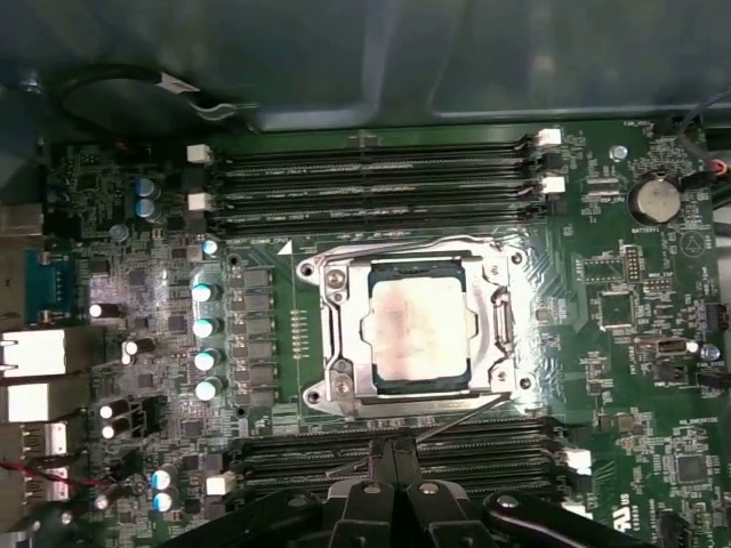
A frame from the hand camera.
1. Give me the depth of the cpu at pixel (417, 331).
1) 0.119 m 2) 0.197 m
2)
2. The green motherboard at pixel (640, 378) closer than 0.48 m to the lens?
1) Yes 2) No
1)
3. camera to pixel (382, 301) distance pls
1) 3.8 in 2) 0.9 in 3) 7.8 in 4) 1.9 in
3)
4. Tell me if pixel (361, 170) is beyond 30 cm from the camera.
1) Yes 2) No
2)
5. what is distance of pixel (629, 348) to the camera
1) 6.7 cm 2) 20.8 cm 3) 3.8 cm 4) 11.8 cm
2)
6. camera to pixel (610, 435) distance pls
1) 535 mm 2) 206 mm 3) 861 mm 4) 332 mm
2)
